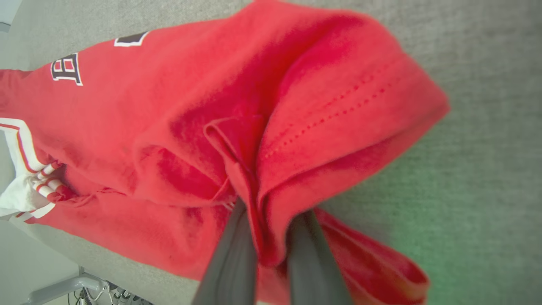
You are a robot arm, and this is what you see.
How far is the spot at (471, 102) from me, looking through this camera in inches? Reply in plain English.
Around 2.4 inches.
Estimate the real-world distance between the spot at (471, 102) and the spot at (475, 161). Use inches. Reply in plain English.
I'd say 0.7 inches.
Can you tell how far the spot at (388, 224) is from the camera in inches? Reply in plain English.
Close to 3.1 inches.
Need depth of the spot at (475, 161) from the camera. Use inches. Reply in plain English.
That's 2.5 inches.
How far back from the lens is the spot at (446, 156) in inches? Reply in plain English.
Estimated at 2.6 inches.
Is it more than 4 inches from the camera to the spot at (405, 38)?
no
